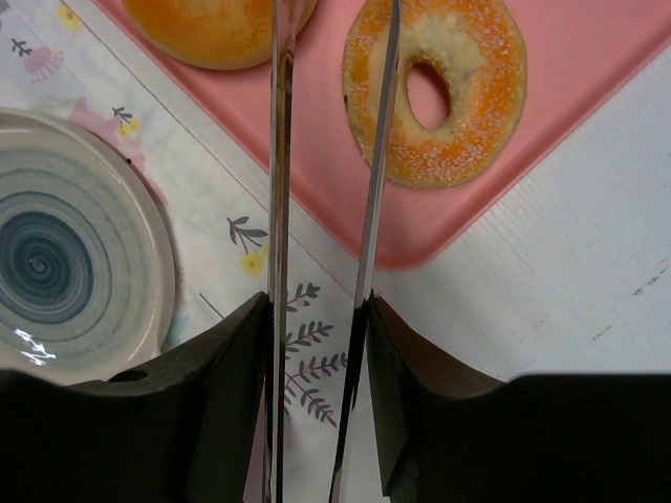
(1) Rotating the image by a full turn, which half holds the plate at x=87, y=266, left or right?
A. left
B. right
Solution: A.
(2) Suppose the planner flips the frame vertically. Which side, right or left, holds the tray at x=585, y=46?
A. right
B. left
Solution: A.
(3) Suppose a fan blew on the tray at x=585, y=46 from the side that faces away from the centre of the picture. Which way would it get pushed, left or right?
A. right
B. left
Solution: B.
